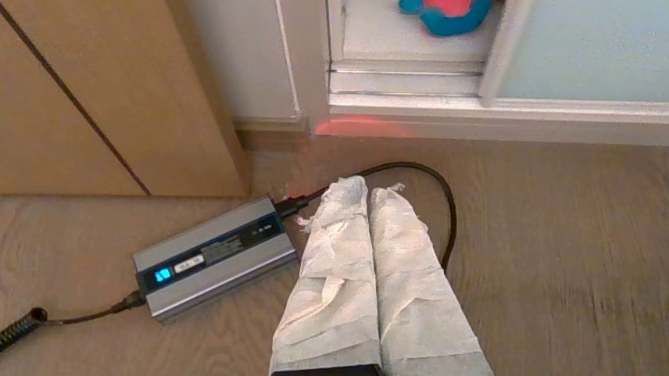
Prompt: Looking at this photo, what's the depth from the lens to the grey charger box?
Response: 748 mm

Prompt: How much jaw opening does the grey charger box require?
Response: 109 mm

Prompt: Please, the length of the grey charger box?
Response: 226 mm

